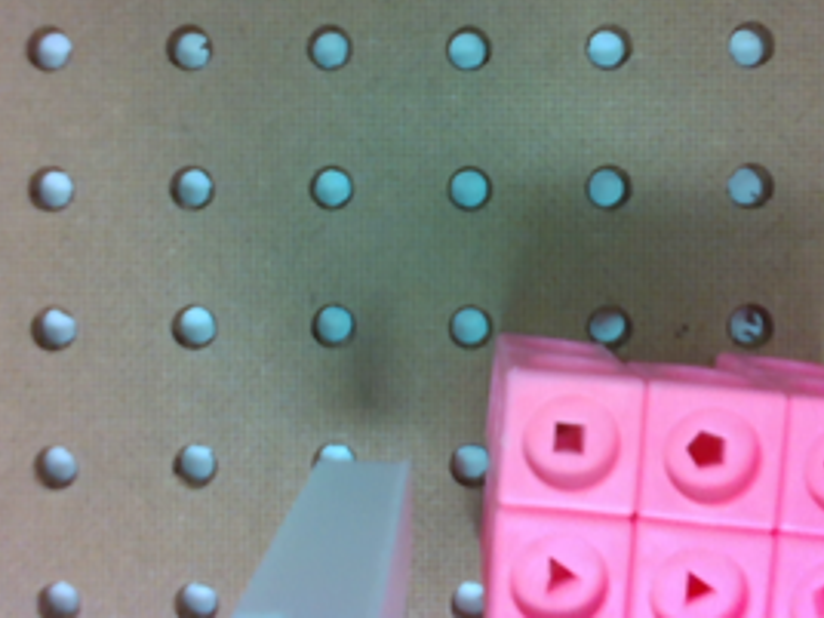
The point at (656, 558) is 4.0 cm above the table.
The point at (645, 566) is 4.0 cm above the table.
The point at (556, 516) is 4.0 cm above the table.
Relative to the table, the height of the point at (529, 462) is 3.9 cm.
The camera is 17.1 cm above the table.
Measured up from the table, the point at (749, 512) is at 4.0 cm.
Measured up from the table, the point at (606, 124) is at 0.0 cm.
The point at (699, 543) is 3.9 cm above the table.
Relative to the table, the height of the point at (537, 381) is 3.9 cm.
